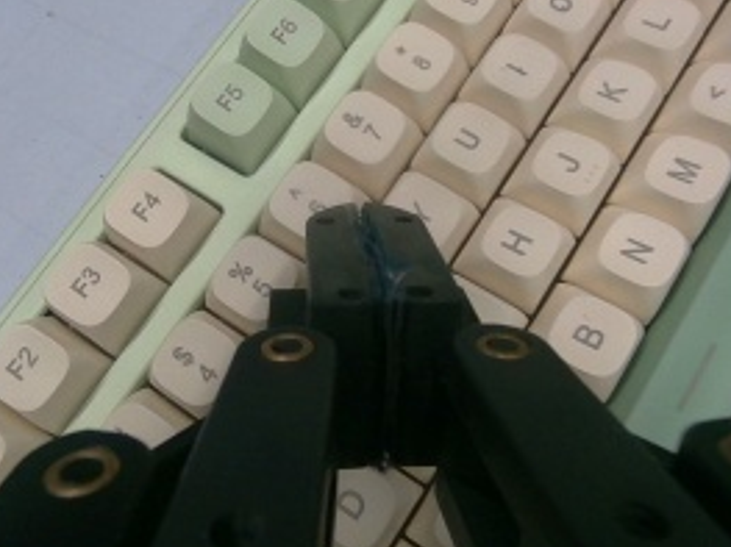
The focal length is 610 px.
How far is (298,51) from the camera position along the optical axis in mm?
128

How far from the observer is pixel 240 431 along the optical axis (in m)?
0.062

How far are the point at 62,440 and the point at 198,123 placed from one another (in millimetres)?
79

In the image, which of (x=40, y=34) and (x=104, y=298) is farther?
(x=40, y=34)

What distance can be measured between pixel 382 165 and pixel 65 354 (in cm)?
7.1

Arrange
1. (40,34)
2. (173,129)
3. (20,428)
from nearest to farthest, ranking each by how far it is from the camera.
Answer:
(20,428) → (173,129) → (40,34)

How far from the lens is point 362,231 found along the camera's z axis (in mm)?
101

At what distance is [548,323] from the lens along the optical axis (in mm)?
111

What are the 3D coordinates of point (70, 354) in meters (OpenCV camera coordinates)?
(-0.056, 0.015, 0.110)

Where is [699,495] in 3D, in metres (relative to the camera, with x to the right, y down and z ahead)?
(0.035, 0.023, 0.064)

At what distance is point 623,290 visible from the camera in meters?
0.111

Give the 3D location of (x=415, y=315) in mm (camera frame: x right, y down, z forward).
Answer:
(7, 6, 82)

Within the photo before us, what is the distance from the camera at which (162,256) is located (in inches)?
4.63

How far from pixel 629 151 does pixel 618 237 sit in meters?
0.021

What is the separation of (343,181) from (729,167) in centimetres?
7.2

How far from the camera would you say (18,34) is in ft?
0.625

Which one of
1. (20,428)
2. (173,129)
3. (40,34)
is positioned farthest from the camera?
(40,34)

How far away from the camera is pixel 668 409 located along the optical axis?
4.10 inches

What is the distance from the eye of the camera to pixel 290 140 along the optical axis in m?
0.129

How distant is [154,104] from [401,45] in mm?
84

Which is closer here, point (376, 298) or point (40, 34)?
point (376, 298)

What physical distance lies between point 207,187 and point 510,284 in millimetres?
66
